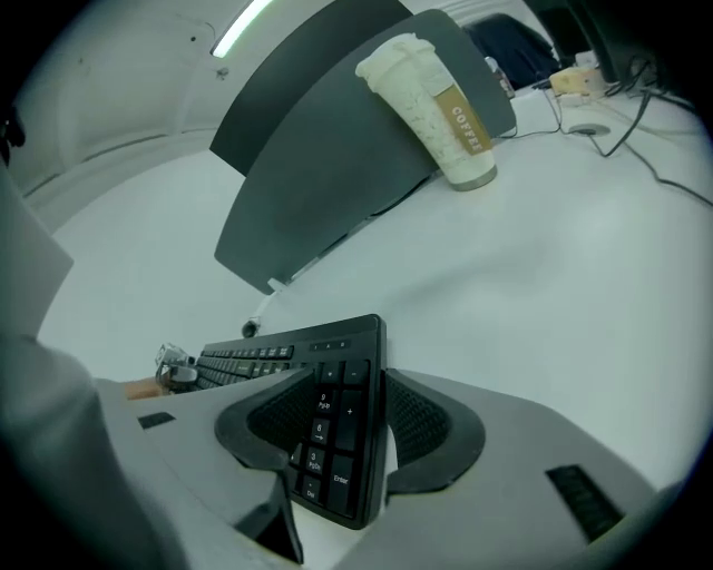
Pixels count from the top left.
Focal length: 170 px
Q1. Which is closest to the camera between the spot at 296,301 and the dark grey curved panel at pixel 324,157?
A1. The dark grey curved panel at pixel 324,157

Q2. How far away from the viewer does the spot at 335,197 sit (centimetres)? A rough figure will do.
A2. 30 cm

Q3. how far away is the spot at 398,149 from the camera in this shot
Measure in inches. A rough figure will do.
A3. 9 in

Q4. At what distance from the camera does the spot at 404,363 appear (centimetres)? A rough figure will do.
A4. 12 cm

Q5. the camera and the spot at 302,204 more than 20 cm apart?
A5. Yes

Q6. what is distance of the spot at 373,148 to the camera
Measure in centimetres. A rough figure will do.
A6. 24 cm

